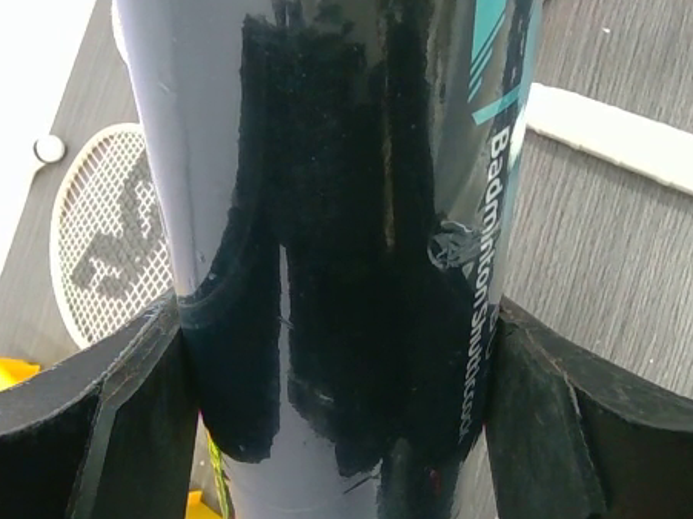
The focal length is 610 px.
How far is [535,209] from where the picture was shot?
13.06 inches

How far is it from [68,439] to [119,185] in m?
0.530

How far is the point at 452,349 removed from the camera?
0.350 feet

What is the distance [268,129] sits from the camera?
0.079 meters

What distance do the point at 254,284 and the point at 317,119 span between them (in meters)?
0.031

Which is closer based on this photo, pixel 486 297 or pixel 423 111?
pixel 423 111

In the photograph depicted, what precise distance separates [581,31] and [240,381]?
0.308 meters

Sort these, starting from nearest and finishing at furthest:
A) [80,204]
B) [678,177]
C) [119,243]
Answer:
[678,177], [119,243], [80,204]

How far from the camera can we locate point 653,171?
0.284 metres

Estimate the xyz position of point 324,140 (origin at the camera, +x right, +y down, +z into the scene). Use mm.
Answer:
(-3, -16, 79)

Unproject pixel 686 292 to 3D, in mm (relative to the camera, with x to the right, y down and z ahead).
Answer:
(161, 16, 283)

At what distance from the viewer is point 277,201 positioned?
8.5 cm

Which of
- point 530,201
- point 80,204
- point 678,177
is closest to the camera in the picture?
point 678,177

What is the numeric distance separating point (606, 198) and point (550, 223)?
31 millimetres

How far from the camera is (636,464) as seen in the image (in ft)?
0.209

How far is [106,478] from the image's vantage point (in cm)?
8.5

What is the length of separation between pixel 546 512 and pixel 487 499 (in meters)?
0.250

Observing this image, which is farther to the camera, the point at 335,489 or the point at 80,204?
the point at 80,204

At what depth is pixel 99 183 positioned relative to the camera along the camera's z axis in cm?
58.5

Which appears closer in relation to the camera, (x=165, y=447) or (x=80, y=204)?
(x=165, y=447)

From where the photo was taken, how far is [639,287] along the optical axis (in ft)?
0.967

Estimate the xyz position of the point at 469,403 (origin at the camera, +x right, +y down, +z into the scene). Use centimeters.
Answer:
(2.4, 2.8, 11.9)

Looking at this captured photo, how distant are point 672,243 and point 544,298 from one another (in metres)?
0.068
